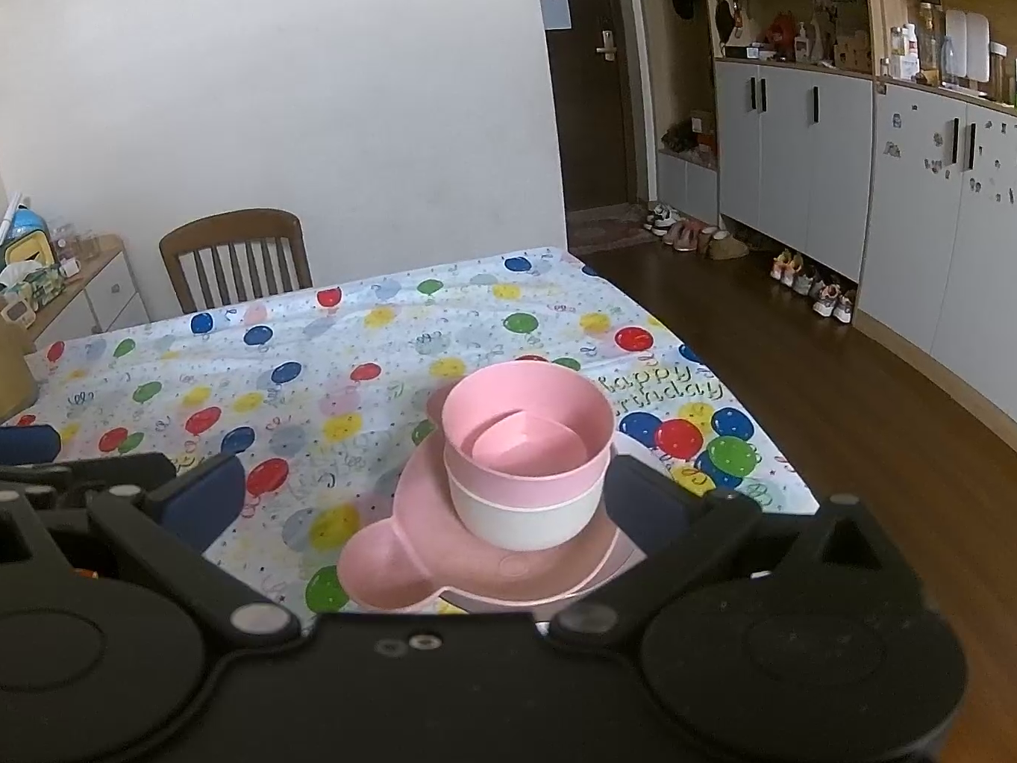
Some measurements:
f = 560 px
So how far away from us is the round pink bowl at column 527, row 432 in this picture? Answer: The camera is 15.2 in from the round pink bowl at column 527, row 432.
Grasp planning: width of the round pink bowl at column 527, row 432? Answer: About 4.3 in, judging by the image.
